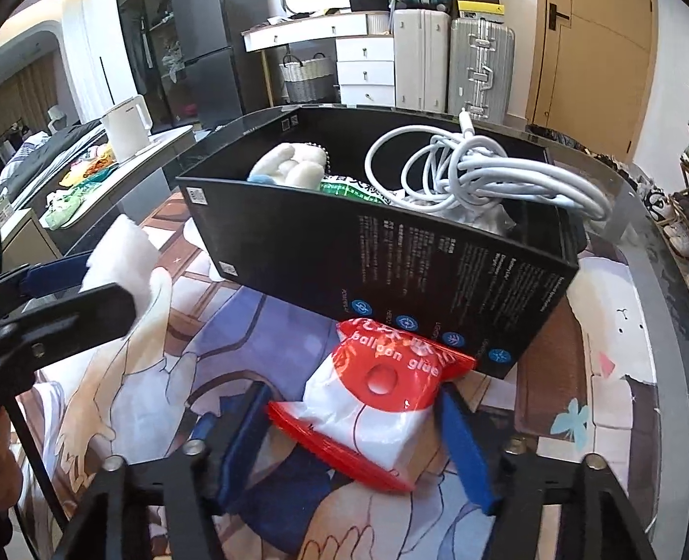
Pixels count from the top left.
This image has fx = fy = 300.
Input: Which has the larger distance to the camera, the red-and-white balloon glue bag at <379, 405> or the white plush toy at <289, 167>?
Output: the white plush toy
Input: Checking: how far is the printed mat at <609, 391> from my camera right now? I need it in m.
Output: 0.103 meters
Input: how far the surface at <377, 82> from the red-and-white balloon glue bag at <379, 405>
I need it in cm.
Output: 176.4 centimeters
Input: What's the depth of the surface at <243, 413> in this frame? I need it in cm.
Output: 8.4 centimeters
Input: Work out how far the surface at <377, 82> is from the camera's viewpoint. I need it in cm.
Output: 142.3 centimeters
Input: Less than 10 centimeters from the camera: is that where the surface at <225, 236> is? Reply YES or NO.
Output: NO
